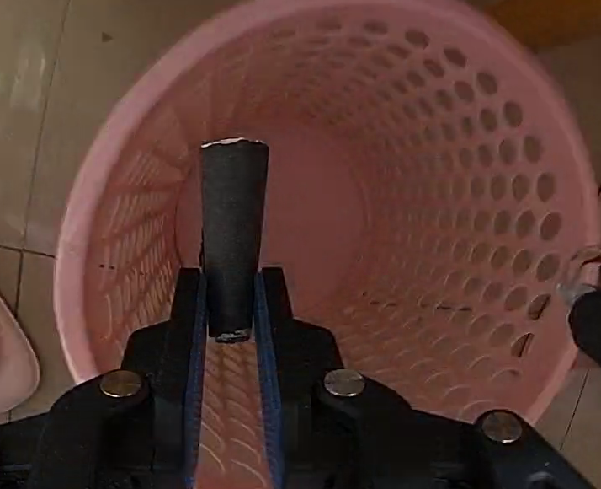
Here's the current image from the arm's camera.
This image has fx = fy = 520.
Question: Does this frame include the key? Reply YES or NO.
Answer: NO.

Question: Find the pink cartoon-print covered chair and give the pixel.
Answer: Can't see any pink cartoon-print covered chair.

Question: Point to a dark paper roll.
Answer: column 233, row 228

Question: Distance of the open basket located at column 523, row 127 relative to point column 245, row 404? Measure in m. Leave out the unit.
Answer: 0.213

